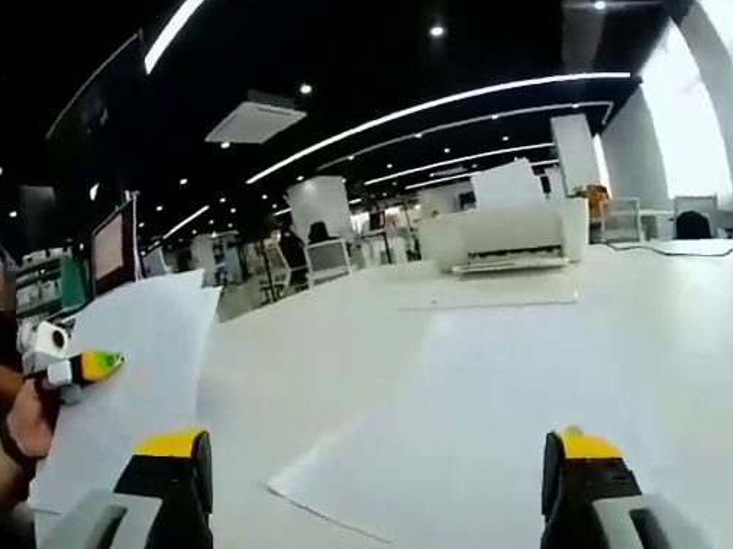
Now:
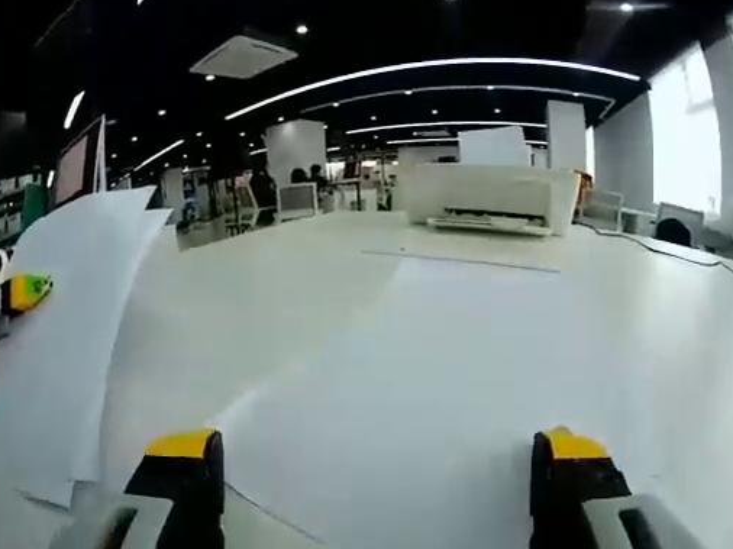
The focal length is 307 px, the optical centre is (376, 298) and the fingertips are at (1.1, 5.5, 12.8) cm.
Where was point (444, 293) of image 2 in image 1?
[474, 339]
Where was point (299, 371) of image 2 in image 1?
[359, 422]
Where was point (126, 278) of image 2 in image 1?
[195, 352]
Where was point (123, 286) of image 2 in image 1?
[193, 358]
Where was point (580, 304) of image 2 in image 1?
[594, 329]
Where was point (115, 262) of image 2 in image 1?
[182, 338]
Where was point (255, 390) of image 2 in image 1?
[325, 440]
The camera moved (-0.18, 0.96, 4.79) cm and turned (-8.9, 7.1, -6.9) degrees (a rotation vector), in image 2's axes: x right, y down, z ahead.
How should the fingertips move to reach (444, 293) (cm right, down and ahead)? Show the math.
Same point in image 1: (474, 339)
Lens distortion: too large to triangulate
Depth: about 29.3 cm
Right of the camera = (x - centre x) * depth / focal length = (444 - 376) * 29.3 / 307 = 6.5 cm
Down from the camera = (y - centre y) * depth / focal length = (293 - 298) * 29.3 / 307 = -0.5 cm
From the fingertips = (right, down, depth) - fingertips = (6.5, -0.5, 29.3) - (1.1, 5.5, 12.8) = (5.4, -6.0, 16.5) cm
Between the fingers? no
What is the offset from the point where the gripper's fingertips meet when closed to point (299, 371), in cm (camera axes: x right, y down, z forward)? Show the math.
Same point in image 1: (359, 422)
Lens distortion: too large to triangulate
Depth: about 18.2 cm
Right of the camera: about -4.8 cm
Down from the camera: about 4.5 cm
From the fingertips = (right, down, depth) - fingertips = (-4.8, 4.5, 18.2) - (1.1, 5.5, 12.8) = (-5.9, -1.0, 5.4) cm
Between the fingers? no
